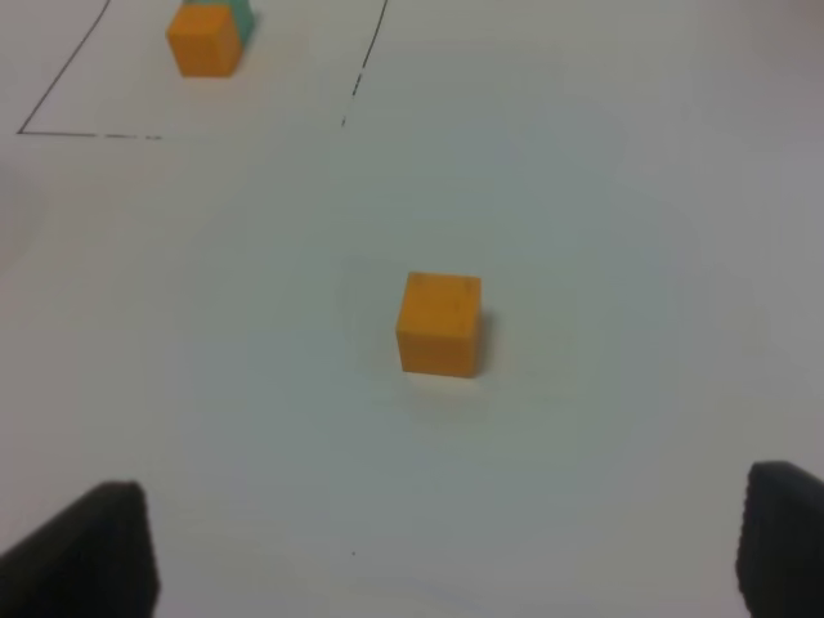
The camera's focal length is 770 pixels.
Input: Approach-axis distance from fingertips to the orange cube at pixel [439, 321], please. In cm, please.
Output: 26.0 cm
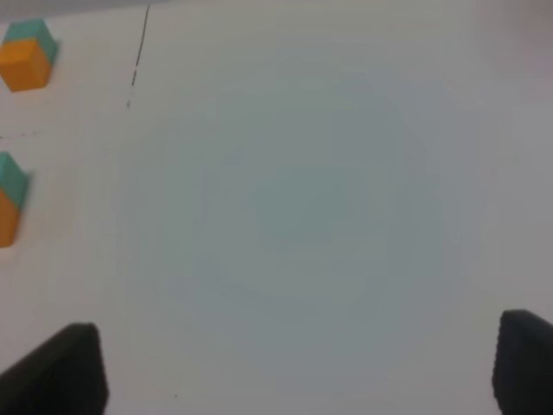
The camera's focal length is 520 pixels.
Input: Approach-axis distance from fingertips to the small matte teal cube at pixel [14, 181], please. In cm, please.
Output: 34.9 cm
